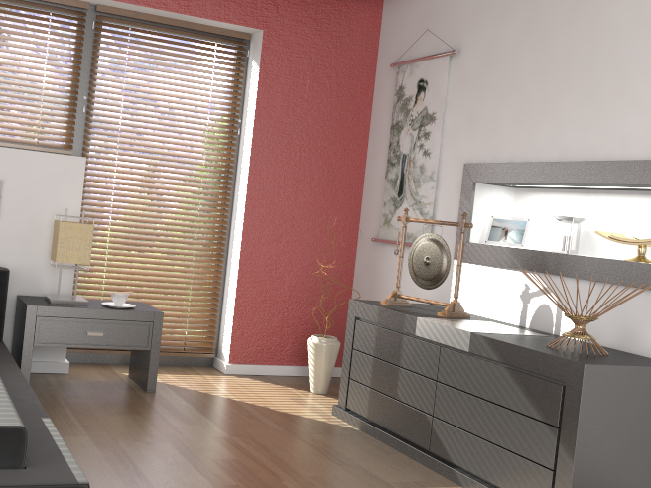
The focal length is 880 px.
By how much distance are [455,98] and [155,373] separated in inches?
86.2

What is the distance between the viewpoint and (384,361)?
419 cm

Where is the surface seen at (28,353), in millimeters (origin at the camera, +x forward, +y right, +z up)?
(4293, -1470, -543)

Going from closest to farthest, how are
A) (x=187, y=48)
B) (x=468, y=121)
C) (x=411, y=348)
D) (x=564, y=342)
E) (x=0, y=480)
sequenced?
(x=0, y=480) → (x=564, y=342) → (x=411, y=348) → (x=468, y=121) → (x=187, y=48)

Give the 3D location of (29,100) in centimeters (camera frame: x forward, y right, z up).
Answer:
(495, -170, 82)

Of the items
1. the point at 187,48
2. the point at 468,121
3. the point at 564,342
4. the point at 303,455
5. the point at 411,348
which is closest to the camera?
the point at 564,342

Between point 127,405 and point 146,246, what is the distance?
126cm

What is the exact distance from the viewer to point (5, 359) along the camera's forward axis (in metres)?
4.06

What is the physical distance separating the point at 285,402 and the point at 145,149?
1728mm

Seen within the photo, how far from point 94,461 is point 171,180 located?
7.86 ft

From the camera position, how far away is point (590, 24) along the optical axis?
394 centimetres

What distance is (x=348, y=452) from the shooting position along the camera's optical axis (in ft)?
12.7

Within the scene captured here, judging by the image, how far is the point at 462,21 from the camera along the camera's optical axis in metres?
4.83

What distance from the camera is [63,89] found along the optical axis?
4974mm

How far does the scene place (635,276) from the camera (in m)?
3.57

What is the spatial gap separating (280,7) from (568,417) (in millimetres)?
3233

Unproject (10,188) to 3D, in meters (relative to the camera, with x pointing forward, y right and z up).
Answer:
(4.62, -1.68, 0.29)

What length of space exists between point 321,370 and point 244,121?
162 centimetres

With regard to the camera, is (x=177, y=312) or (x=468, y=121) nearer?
(x=468, y=121)

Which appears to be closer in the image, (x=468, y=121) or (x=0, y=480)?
(x=0, y=480)

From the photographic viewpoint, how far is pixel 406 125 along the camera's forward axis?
17.2ft

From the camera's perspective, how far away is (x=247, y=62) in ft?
18.0

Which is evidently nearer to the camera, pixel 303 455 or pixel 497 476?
pixel 497 476
